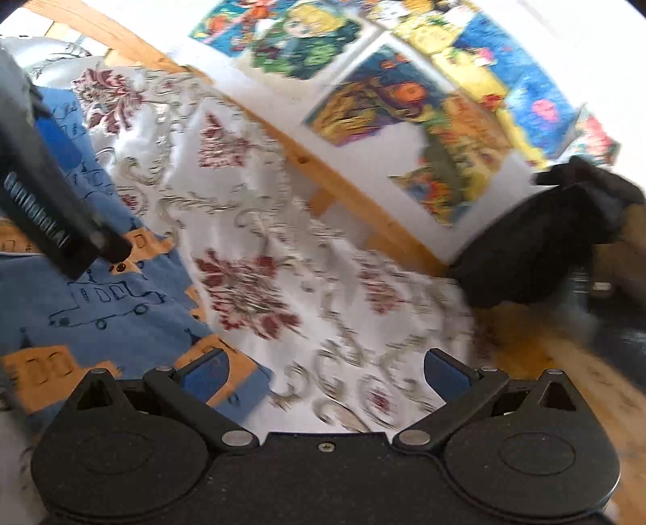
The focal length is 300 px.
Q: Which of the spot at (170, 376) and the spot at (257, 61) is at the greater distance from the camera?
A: The spot at (257, 61)
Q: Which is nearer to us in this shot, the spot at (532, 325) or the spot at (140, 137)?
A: The spot at (140, 137)
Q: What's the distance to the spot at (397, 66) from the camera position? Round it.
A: Roughly 73 centimetres
